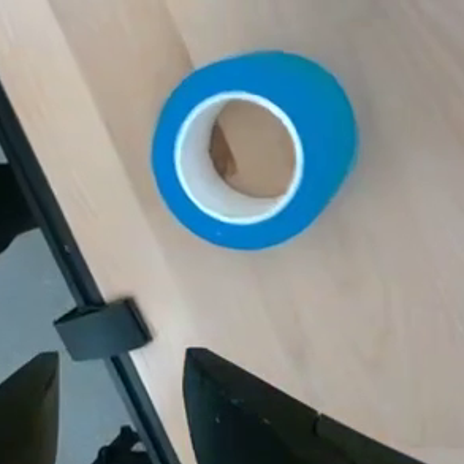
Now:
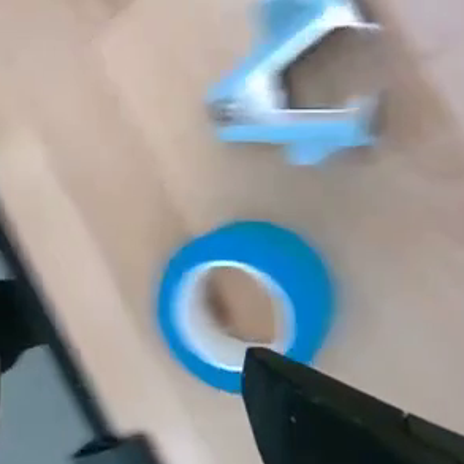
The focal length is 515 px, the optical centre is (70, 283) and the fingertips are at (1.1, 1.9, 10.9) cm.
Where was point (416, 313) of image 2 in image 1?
[445, 161]
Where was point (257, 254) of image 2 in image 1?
[272, 86]
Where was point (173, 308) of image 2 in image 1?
[170, 155]
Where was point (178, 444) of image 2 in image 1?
[162, 305]
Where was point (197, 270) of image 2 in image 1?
[201, 104]
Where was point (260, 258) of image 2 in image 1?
[275, 92]
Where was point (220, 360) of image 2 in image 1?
[218, 210]
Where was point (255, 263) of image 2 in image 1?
[269, 96]
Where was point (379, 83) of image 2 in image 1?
out of view
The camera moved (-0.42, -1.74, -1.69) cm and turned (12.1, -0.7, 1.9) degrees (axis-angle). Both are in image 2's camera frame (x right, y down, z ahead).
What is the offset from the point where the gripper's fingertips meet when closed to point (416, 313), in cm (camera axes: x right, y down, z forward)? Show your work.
Match in image 1: (445, 161)
Lens distortion: small
Without the rotation = (445, 161) rotated by (-12.1, 0.7, -1.9) degrees = (441, 259)
Disparity in y = 259 - 313 = -54 px
Pixels from centre = 259 - 283 = -24 px
Depth = (focal length · move down - pixels from centre · move ahead) / disparity = (515 · (-1.74) - (-24) · (-1.69)) / (-54) = (-896.1 - 40.56) / (-54) = -936.66 / (-54) = 17.3 cm
Right of the camera = (x - centre x) · depth / focal length = (416 - 70) · 17.3 / 515 = 11.6 cm
Down from the camera = (y - centre y) · depth / focal length = (313 - 283) · 17.3 / 515 = 1.0 cm
Offset = (right, down, depth) - fingertips = (11.6, 1.0, 17.3) - (1.1, 1.9, 10.9) = (10.5, -0.9, 6.4) cm
Between the fingers? no
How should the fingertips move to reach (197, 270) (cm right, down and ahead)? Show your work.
Match in image 1: (201, 104)
Lens distortion: small
Without the rotation = (201, 104) rotated by (-12.1, 0.7, -1.9) degrees = (197, 215)
Disparity in y = 215 - 270 = -55 px
Pixels from centre = 215 - 283 = -68 px
Depth = (focal length · move down - pixels from centre · move ahead) / disparity = (515 · (-1.74) - (-68) · (-1.69)) / (-55) = (-896.1 - 114.92) / (-55) = -1011.02 / (-55) = 18.4 cm
Right of the camera = (x - centre x) · depth / focal length = (197 - 70) · 18.4 / 515 = 4.5 cm
Down from the camera = (y - centre y) · depth / focal length = (270 - 283) · 18.4 / 515 = -0.5 cm
Offset = (right, down, depth) - fingertips = (4.5, -0.5, 18.4) - (1.1, 1.9, 10.9) = (3.4, -2.4, 7.5) cm
Between the fingers? no
